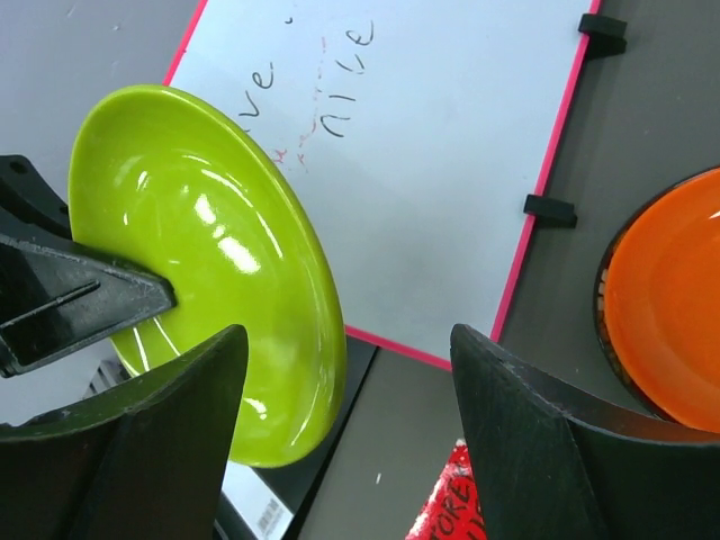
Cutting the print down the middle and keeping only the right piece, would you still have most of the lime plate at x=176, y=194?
no
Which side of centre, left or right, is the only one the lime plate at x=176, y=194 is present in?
left
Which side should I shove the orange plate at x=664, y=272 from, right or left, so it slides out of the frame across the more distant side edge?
right
